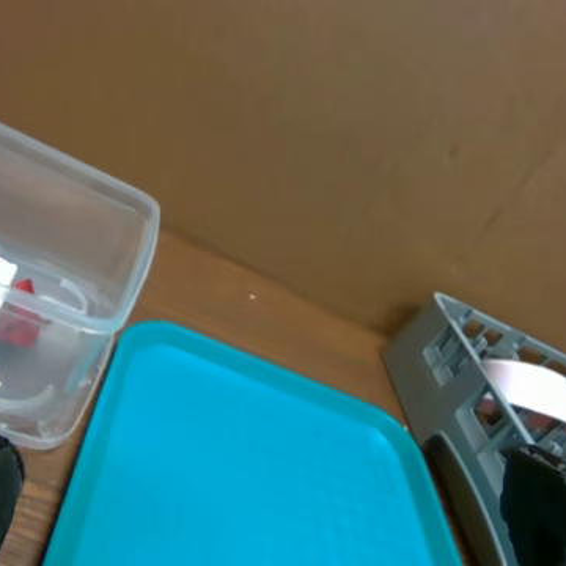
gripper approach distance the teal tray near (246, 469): 21 centimetres.
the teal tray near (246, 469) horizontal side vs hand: Left.
